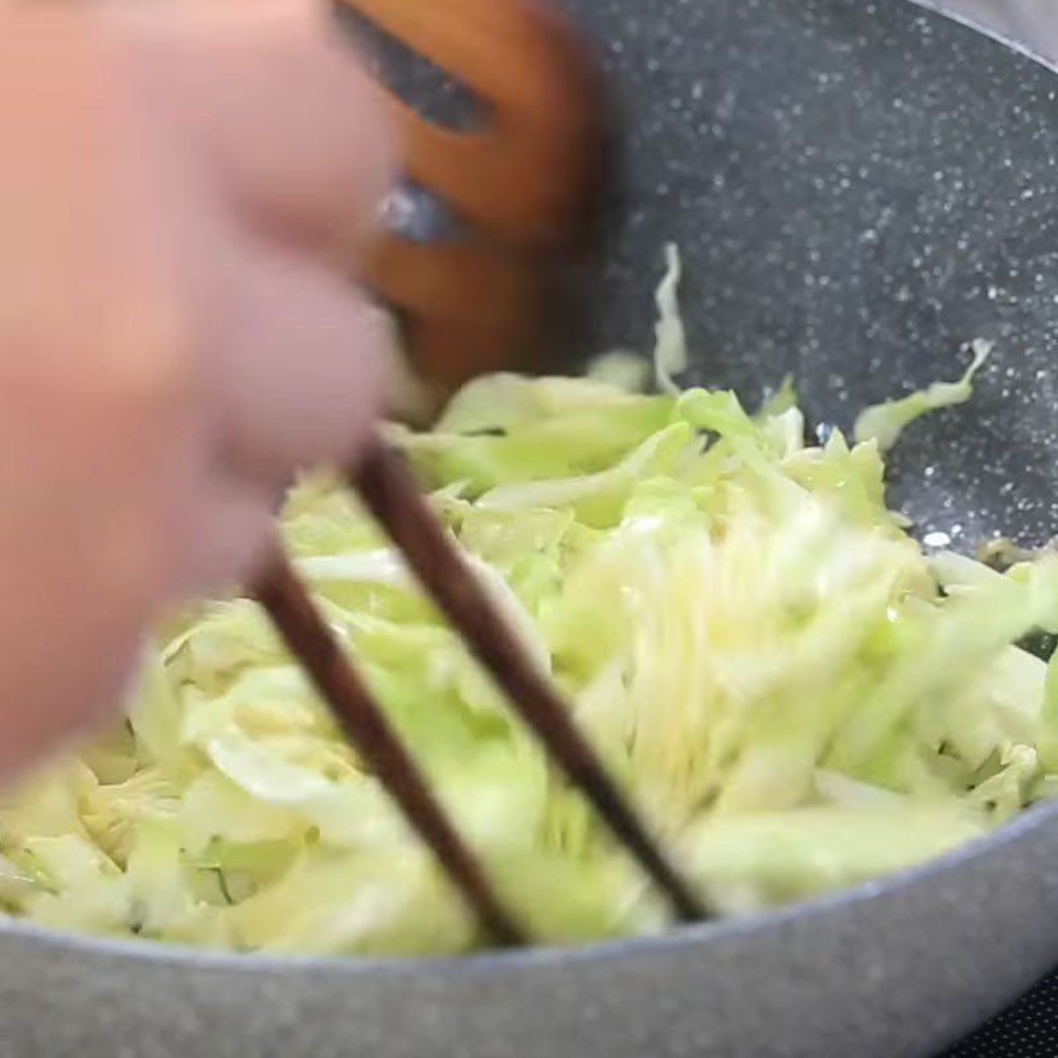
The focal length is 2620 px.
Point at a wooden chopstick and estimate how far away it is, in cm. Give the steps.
Position in the image: (508, 657)
Edge pixels: (365, 459), (694, 919)
Size in pixels = √((694 - 365)² + (919 - 459)²) = 566 px
True size ≈ 13.0 cm
Depth = focal length × true size / size in pixels = 2620 × 13.0 / 566 = 60.2 cm
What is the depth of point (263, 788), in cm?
75.9
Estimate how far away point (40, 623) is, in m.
0.45
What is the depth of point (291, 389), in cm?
46.9
